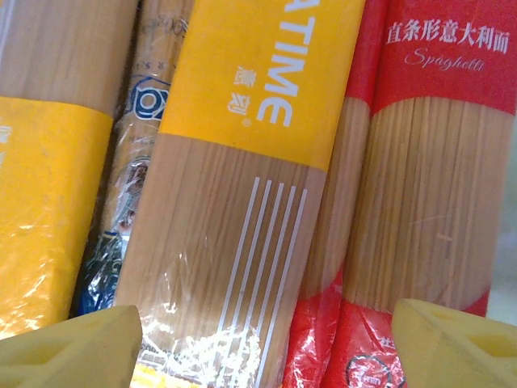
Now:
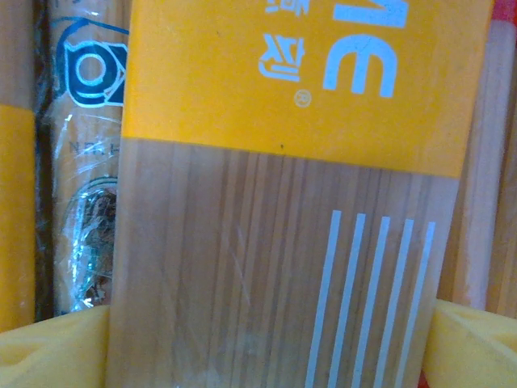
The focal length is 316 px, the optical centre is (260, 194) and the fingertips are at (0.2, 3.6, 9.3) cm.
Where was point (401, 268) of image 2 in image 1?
[291, 210]
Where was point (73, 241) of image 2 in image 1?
[120, 190]
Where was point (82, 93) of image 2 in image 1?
[141, 112]
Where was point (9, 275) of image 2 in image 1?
[79, 207]
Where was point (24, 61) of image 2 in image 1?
[114, 93]
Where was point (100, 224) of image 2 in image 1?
[137, 181]
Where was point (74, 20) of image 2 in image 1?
[144, 77]
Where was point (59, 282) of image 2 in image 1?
[106, 214]
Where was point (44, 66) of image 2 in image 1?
[123, 97]
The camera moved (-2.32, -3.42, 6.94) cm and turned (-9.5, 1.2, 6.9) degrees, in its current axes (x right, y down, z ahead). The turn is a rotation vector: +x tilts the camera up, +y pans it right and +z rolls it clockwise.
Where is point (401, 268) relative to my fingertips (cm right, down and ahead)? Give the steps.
Same point in image 1: (291, 210)
Lens distortion: small
Corrected for the turn = (291, 210) rotated by (9.5, -1.2, -6.9) degrees = (283, 154)
Parallax in x = 283 - 401 = -118 px
Pixels from centre = 283 - 260 = 23 px
Depth = (focal length * move right - pixels from centre * move ahead) / parallax = (316 * (-2.32) - 23 * 6.94) / (-118) = (-733.12 - 159.62) / (-118) = -892.74 / (-118) = 7.6 cm
Right of the camera = (x - centre x) * depth / focal length = (401 - 260) * 7.6 / 316 = 3.4 cm
Down from the camera = (y - centre y) * depth / focal length = (268 - 194) * 7.6 / 316 = 1.8 cm
From the fingertips = (right, down, depth) - fingertips = (3.4, 1.8, 7.6) - (0.2, 3.6, 9.3) = (3.2, -1.8, -1.7) cm
Would closing now pinch that exact spot? no
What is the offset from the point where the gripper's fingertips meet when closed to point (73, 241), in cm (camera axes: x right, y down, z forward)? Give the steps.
Same point in image 1: (120, 190)
Lens distortion: small
Corrected for the turn = (120, 190) rotated by (9.5, -1.2, -6.9) degrees = (108, 155)
Parallax in y = 155 - 241 = -86 px
Pixels from centre = 155 - 194 = -39 px
Depth = (focal length * move down - pixels from centre * move ahead) / parallax = (316 * (-3.42) - (-39) * 6.94) / (-86) = (-1080.72 - (-270.66)) / (-86) = -810.06 / (-86) = 9.4 cm
Right of the camera = (x - centre x) * depth / focal length = (73 - 260) * 9.4 / 316 = -5.6 cm
Down from the camera = (y - centre y) * depth / focal length = (241 - 194) * 9.4 / 316 = 1.4 cm
From the fingertips = (right, down, depth) - fingertips = (-5.6, 1.4, 9.4) - (0.2, 3.6, 9.3) = (-5.8, -2.2, 0.1) cm
Would closing now pinch that exact spot? no
